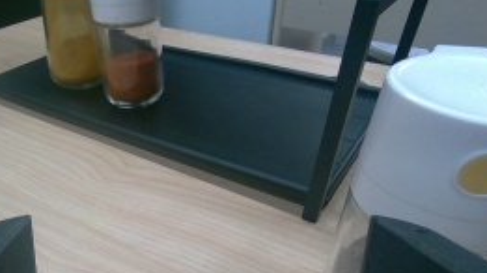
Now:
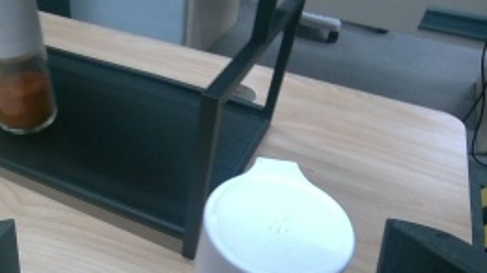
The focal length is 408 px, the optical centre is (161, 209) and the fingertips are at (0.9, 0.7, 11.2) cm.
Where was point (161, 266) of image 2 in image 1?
[279, 227]
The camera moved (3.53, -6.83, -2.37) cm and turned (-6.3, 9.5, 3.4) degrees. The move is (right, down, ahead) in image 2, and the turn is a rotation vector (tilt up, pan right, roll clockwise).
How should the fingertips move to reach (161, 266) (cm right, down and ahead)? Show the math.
Match in image 1: (279, 227)
Lens distortion: small
Corrected for the turn = (279, 227) rotated by (6.3, -9.5, -3.4) degrees = (208, 177)
Parallax in y = 177 − 266 = -89 px
Pixels from centre = 177 − 209 = -32 px
Depth = (focal length × move down − pixels from centre × move ahead) / parallax = (408 × (-6.83) − (-32) × (-2.37)) / (-89) = (-2786.64 − 75.84) / (-89) = -2862.48 / (-89) = 32.2 cm
Right of the camera = (x − centre x) × depth / focal length = (161 − 161) × 32.2 / 408 = 0.0 cm
Down from the camera = (y − centre y) × depth / focal length = (266 − 209) × 32.2 / 408 = 4.5 cm
Offset = (right, down, depth) − fingertips = (0.0, 4.5, 32.2) − (0.9, 0.7, 11.2) = (-0.9, 3.8, 21.0) cm
Between the fingers? no
